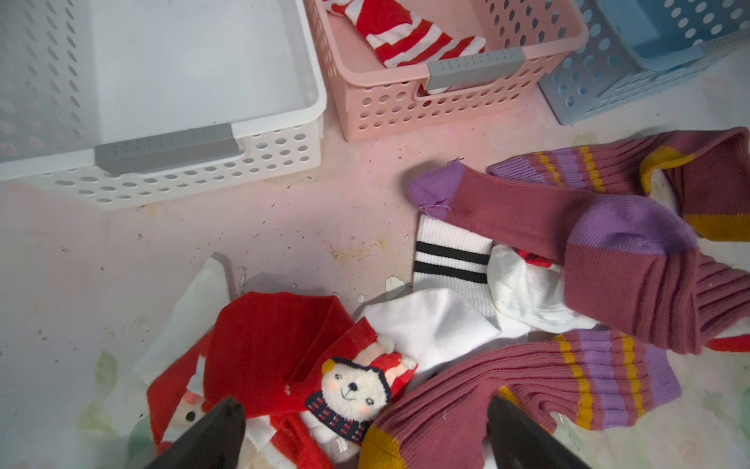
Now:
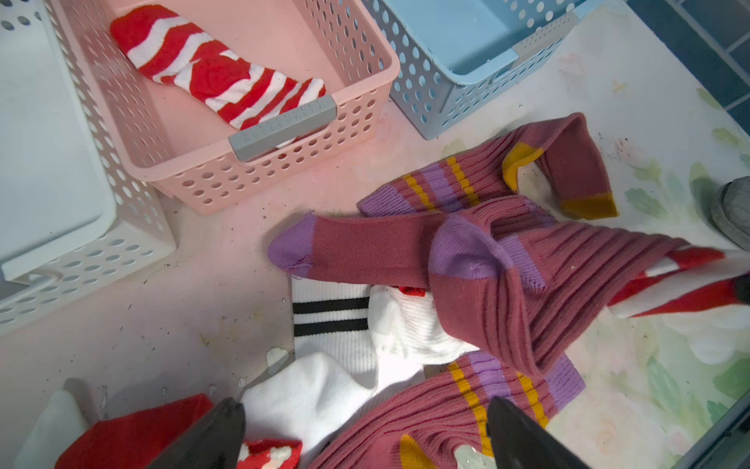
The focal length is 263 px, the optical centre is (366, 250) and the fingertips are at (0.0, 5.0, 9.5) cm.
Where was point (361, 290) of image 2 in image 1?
[481, 247]
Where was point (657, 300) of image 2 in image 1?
out of view
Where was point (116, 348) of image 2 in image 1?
[258, 237]
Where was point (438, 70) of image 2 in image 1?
[622, 50]
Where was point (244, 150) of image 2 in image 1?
[437, 79]
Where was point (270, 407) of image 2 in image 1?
[390, 325]
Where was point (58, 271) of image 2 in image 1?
[251, 148]
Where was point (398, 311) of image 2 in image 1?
[524, 271]
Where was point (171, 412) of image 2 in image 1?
[309, 303]
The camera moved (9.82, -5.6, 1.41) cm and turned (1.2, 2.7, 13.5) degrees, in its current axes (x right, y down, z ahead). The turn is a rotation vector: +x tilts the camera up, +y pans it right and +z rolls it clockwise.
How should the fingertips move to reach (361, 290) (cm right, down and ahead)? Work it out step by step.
Match in image 1: (481, 247)
Lens distortion: small
Without the rotation = (481, 247) rotated by (-1.2, -2.7, -13.5) degrees = (463, 228)
Shift in x = 463 - 361 = 102 px
Pixels from centre = 463 - 366 = 97 px
Depth = (focal length × move right - pixels from centre × move ahead) / shift = (263 × 9.82 - 97 × 1.41) / 102 = (2582.66 - 136.77) / 102 = 2445.89 / 102 = 24.0 cm
Right of the camera ≈ -0.4 cm
Down from the camera ≈ 3.4 cm
Offset = (right, down, depth) - fingertips = (-0.4, 3.4, 24.0) - (0.0, 5.0, 9.5) = (-0.4, -1.6, 14.5) cm
Is that point where the fingertips would close? no
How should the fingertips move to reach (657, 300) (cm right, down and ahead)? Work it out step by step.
Match in image 1: out of view, so can't triangulate
Depth ≈ 18.1 cm
Right of the camera ≈ 20.1 cm
Down from the camera ≈ 3.1 cm
Offset = (right, down, depth) - fingertips = (20.1, 3.1, 18.1) - (0.0, 5.0, 9.5) = (20.1, -1.9, 8.6) cm
Is that point where the fingertips would close? no
